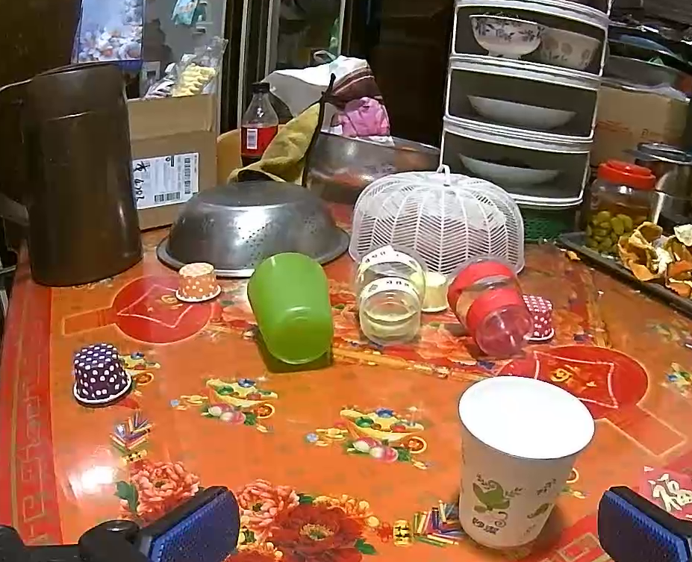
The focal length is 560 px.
### Please identify which of point (478, 433) and point (556, 135) is nearest the camera.
point (478, 433)

### Compare the depth of point (493, 40) and point (410, 338). Which is farther?
point (493, 40)

### Can you tell me whether point (125, 360) or point (347, 525) is closer to the camera?
point (347, 525)

### What distance is point (484, 478) from the camera at, in cm? Round it. Digits only.
25

### Quick check: how far is point (556, 135) from point (484, 478), in cm? Round it. Digits only.
59

